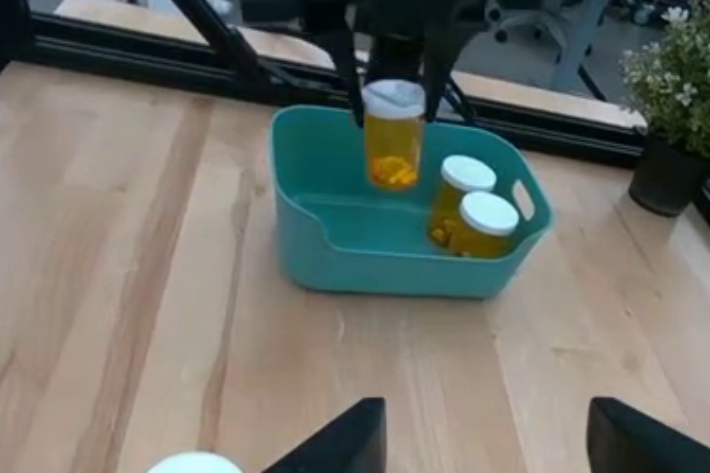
- To reach the amber bottle located at (392, 133), how far do I go left or right, up or down, forward or back?
A) left: 35 mm, up: 25 mm, forward: 332 mm
B) right: 35 mm, up: 25 mm, forward: 332 mm
C) right: 35 mm, down: 25 mm, forward: 332 mm
D) left: 35 mm, down: 25 mm, forward: 332 mm
- A)
